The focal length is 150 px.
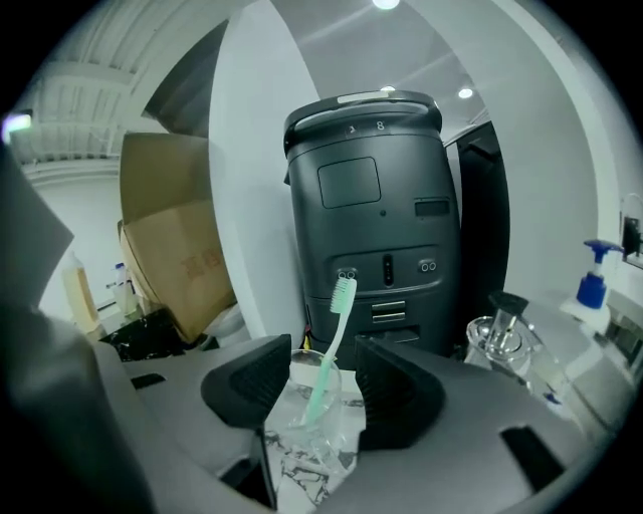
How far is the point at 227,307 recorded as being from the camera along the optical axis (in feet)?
1.996

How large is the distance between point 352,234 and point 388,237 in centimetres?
10.1

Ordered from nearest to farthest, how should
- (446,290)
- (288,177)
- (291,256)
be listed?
(446,290) < (288,177) < (291,256)

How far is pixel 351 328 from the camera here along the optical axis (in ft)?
1.581

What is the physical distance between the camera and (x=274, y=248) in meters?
0.630

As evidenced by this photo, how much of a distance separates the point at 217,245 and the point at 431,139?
87.4cm

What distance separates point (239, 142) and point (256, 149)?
10.2cm

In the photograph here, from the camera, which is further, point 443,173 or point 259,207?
point 259,207

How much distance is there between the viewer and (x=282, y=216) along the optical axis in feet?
2.318

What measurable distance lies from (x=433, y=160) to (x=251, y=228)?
0.617 m

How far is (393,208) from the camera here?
37.5cm

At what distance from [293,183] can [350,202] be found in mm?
206

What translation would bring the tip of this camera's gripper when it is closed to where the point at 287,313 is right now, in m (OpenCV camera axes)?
(-0.158, 0.215, 0.576)

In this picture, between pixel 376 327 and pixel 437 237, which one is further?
pixel 376 327

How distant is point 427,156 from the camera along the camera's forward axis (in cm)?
32.5

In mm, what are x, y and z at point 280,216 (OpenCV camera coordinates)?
(-199, -195, 691)

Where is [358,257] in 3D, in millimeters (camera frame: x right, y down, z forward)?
(102, 1, 427)

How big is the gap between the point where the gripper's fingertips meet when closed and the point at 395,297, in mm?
402

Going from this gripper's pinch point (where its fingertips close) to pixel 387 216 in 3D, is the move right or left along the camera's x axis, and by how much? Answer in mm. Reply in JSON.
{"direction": "right", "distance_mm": 182}

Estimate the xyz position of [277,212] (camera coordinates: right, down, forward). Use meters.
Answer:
(-0.208, -0.209, 0.669)

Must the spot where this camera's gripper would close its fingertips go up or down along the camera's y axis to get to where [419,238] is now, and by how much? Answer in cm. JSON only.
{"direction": "up", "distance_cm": 10.6}

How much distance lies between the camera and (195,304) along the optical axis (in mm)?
458

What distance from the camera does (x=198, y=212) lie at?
51.4 cm

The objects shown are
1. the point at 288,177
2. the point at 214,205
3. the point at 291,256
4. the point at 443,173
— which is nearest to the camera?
the point at 443,173

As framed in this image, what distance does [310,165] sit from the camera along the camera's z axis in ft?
1.320

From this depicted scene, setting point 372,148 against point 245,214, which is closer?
point 372,148

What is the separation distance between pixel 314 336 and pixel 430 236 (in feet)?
1.778
